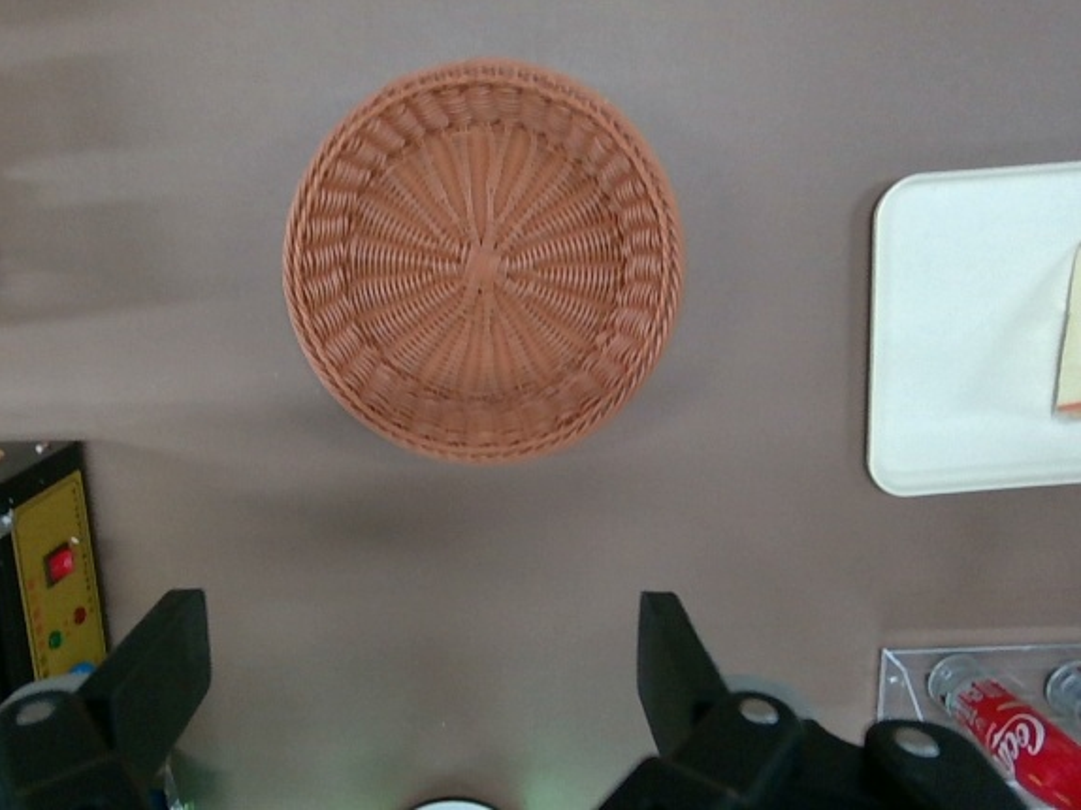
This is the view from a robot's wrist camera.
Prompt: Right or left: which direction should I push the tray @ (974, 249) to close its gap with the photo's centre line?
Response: Left

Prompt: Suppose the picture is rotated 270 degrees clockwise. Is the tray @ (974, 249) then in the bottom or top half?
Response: Top

